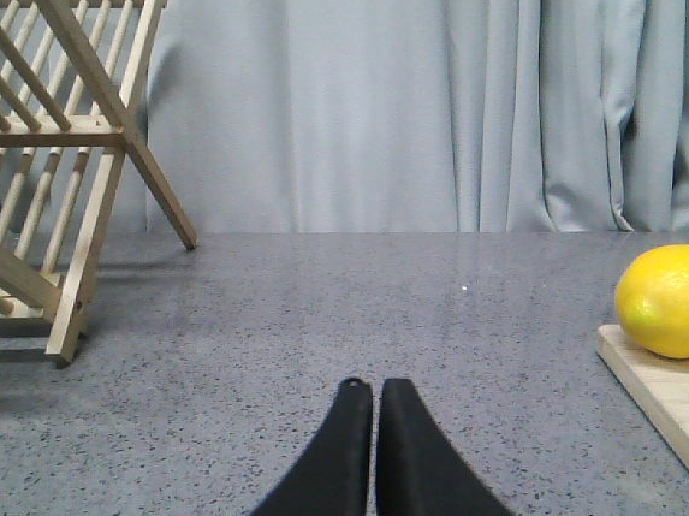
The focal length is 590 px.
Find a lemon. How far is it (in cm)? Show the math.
Location: (682, 297)
Endpoints: (683, 244), (683, 357)
Size in the image = 357 - 244 = 113 px
Real size ≈ 6.5 cm
Distance from the camera = focal length * real size / size in the image = 590 * 6.5 / 113 = 33.9 cm
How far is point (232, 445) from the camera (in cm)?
30.2
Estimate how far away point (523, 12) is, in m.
0.630
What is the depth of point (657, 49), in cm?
64.1
